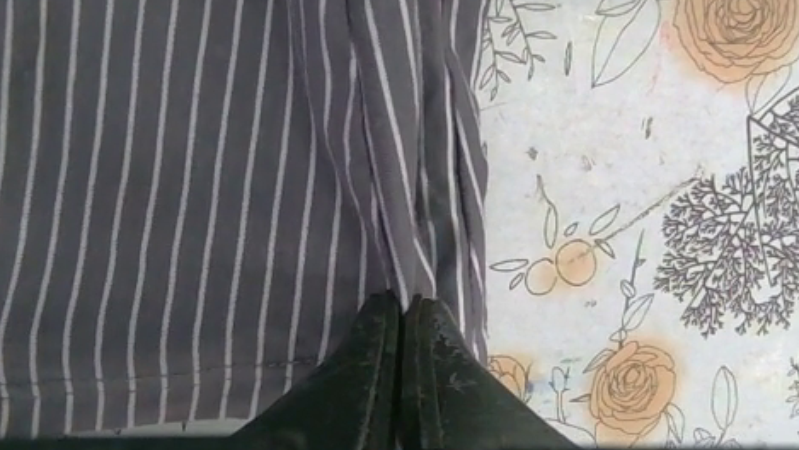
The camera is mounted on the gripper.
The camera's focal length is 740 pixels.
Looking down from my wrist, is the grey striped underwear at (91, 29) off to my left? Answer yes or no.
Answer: Yes
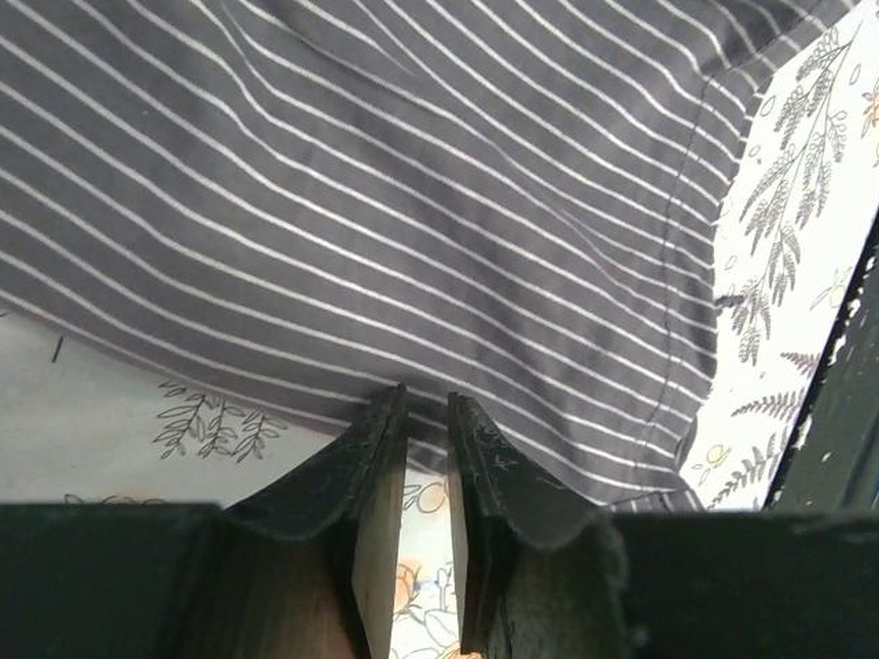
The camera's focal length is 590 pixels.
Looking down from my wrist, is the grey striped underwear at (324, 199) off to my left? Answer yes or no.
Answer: Yes
